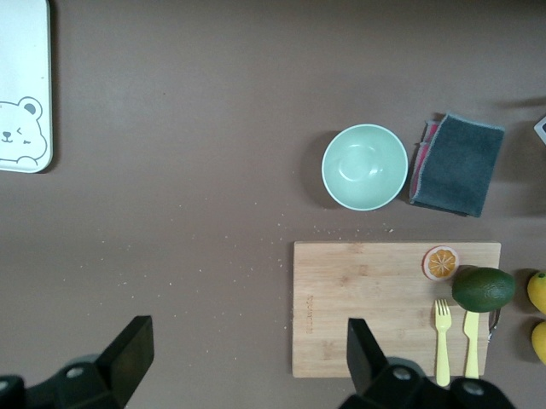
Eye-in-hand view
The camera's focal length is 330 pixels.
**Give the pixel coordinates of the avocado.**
(484, 289)

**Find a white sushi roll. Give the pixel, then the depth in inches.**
No white sushi roll in view, so I can't say.

